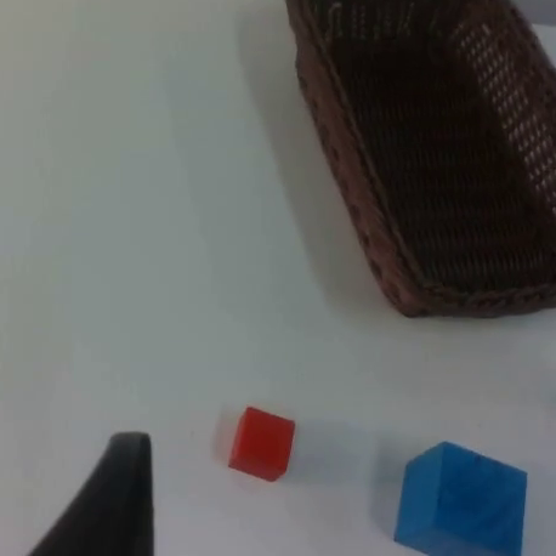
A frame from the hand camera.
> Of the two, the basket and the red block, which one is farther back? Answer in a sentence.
The basket is further away.
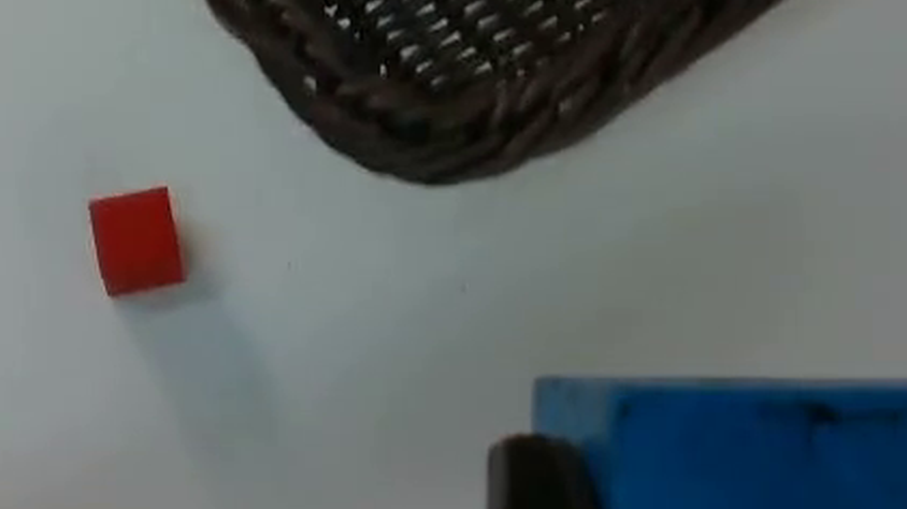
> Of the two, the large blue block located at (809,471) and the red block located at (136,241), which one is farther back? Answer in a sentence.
The red block is further away.
